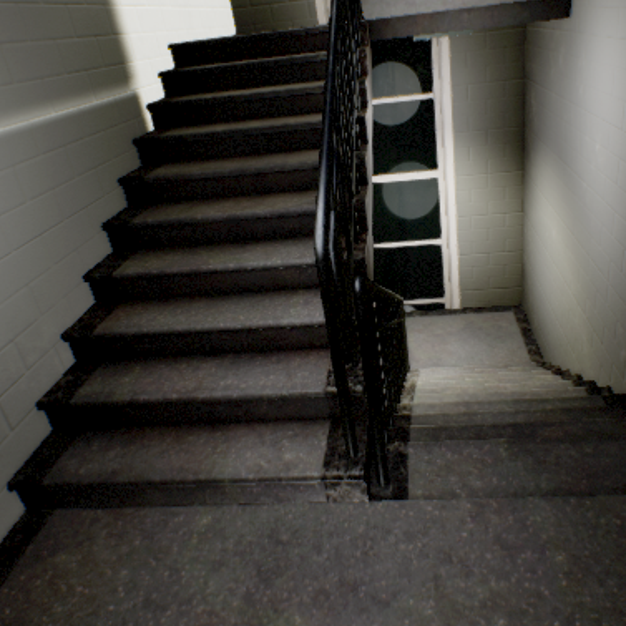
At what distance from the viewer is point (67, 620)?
205 centimetres

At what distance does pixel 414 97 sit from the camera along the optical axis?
18.6ft

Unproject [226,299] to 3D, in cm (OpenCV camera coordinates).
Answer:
(-43, -9, 283)

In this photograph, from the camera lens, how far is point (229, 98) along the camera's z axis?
11.5 feet

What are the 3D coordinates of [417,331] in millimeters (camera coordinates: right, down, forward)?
(1308, 193, 6433)

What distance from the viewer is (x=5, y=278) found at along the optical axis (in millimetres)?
2438

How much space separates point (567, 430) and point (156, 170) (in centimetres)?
279

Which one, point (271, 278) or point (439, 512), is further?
point (271, 278)

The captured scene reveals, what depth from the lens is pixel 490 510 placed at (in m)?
2.07

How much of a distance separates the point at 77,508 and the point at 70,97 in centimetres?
204

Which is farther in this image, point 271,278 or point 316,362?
point 271,278

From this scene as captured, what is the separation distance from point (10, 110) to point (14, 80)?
0.15 meters

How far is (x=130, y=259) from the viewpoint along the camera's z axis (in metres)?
3.05

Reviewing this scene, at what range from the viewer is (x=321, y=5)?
5185 mm

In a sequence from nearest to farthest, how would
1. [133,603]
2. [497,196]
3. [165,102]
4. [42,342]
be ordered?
[133,603], [42,342], [165,102], [497,196]

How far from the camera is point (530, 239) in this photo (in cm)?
567

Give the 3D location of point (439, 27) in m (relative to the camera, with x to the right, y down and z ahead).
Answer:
(0.96, -2.17, 3.76)

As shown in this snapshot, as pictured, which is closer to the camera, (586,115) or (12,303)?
(12,303)

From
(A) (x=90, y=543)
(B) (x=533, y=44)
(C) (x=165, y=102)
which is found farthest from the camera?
(B) (x=533, y=44)

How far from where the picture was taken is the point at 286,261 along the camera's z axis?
2.71 meters

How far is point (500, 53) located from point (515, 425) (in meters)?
4.21

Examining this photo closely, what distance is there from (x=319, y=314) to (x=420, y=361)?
361cm

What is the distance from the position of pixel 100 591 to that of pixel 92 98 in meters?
2.45
